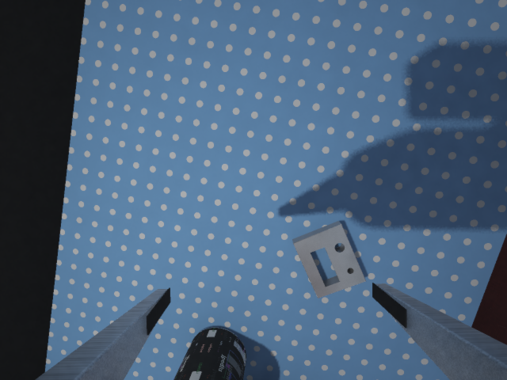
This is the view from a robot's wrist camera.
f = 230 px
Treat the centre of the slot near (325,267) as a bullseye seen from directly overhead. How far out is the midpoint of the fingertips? 2.9 inches
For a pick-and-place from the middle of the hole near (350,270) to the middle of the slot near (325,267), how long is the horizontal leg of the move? 1.1 inches
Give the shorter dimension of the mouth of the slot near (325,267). 0.7 inches
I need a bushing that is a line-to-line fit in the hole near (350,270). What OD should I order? 0.3 inches
